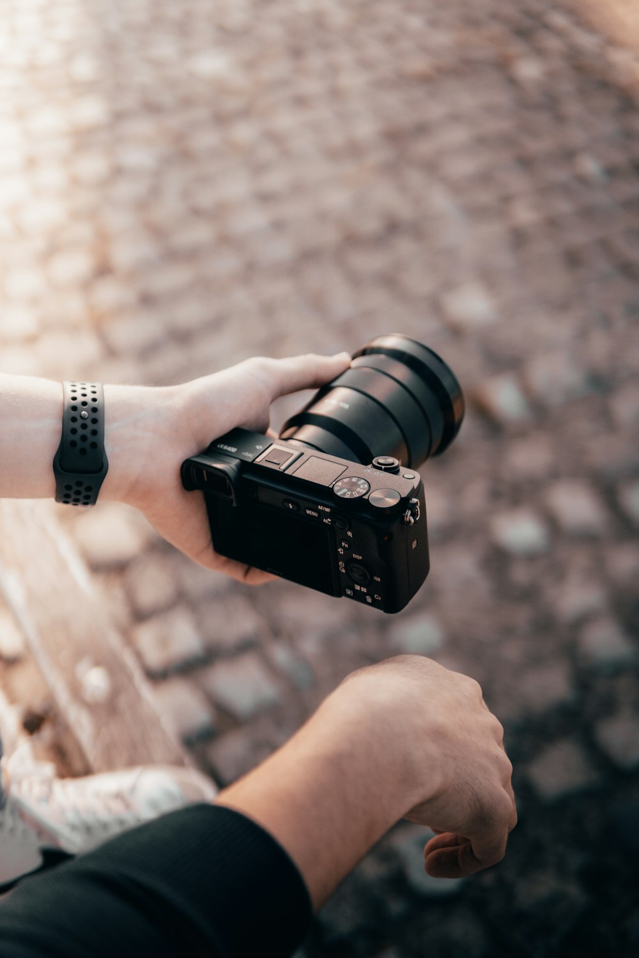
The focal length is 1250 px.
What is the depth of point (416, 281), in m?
0.883
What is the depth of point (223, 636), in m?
0.713
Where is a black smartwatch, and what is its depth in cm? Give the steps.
Pixel: (80, 444)
Edges: (76, 505), (85, 382)
Span in the image = √((85 - 76)² + (505 - 382)²) = 123 px
Physical span ≈ 6.3 cm
Distance = focal length · physical span / span in the image = 1250 · 6.3 / 123 = 64.0 cm
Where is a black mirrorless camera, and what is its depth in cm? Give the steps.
Pixel: (339, 479)
Edges: (245, 563), (450, 372)
Span in the image = √((450 - 245)² + (563 - 372)²) = 280 px
Physical span ≈ 14.0 cm
Distance = focal length · physical span / span in the image = 1250 · 14.0 / 280 = 62.5 cm
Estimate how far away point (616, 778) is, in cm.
63.5
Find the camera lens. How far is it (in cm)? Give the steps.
Pixel: (384, 406)
Edges: (281, 435), (459, 385)
Span in the image = √((459 - 281)² + (435 - 385)²) = 185 px
Physical span ≈ 9.9 cm
Distance = focal length · physical span / span in the image = 1250 · 9.9 / 185 = 66.9 cm
